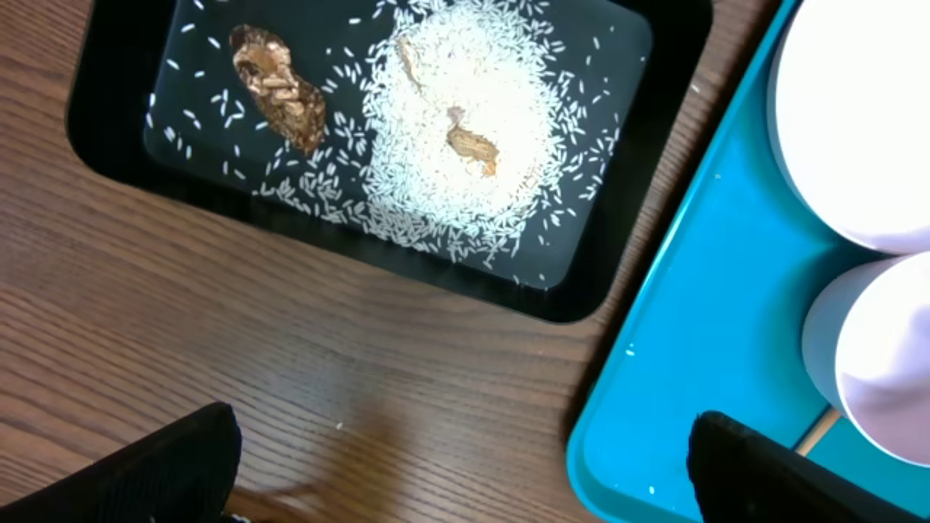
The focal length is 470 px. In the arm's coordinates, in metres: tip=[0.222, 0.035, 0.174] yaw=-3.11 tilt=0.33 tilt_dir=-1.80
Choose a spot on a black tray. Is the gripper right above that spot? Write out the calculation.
Black tray: at (121, 67)
Going straight down, the gripper lands at: (439, 291)
Offset right in the image: about -0.152 m
Offset up in the image: about 0.108 m
Image right, in the arm's axes = (cos(yaw), sin(yaw)) = (cos(-3.11), sin(-3.11)) = (-1.000, -0.032)
Image up, in the arm's axes = (-sin(yaw), cos(yaw)) = (0.032, -1.000)
Move = offset right * image right + offset up * image up = -0.152 * (-1.000, -0.032) + 0.108 * (0.032, -1.000) = (0.155, -0.103) m
Goal = tip + move = (0.222, 0.035) + (0.155, -0.103) = (0.377, -0.068) m
Length of the move = sqrt(0.155^2 + (-0.103)^2) = 0.186 m
Lined up (within 0.02 m)? 0.186 >= 0.02, so no
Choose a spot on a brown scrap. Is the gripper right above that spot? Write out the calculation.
Brown scrap: at (285, 95)
Going straight down, the gripper lands at: (439, 291)
Offset right in the image: about -0.074 m
Offset up in the image: about 0.096 m
Image right, in the arm's axes = (cos(yaw), sin(yaw)) = (cos(-3.11), sin(-3.11)) = (-1.000, -0.032)
Image up, in the arm's axes = (-sin(yaw), cos(yaw)) = (0.032, -1.000)
Move = offset right * image right + offset up * image up = -0.074 * (-1.000, -0.032) + 0.096 * (0.032, -1.000) = (0.077, -0.094) m
Goal = tip + move = (0.222, 0.035) + (0.077, -0.094) = (0.299, -0.059) m
Length of the move = sqrt(0.077^2 + (-0.094)^2) = 0.122 m
Lined up (within 0.02 m)? 0.122 >= 0.02, so no
